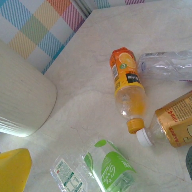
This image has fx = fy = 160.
width of the orange-labelled bottle at (x=127, y=88) in scene (inches) = 2.3
closer to camera (the crushed green-labelled bottle at (x=114, y=168) vs the orange-labelled bottle at (x=127, y=88)) = crushed green-labelled bottle
